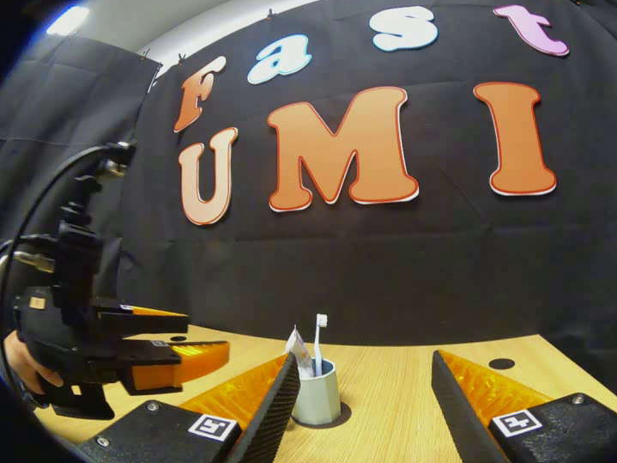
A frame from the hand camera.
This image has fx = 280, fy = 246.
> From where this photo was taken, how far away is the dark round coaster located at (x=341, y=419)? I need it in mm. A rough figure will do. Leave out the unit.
302
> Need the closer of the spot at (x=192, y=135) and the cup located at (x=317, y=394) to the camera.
cup located at (x=317, y=394)
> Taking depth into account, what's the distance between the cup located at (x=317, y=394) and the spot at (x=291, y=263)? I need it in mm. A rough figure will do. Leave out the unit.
398
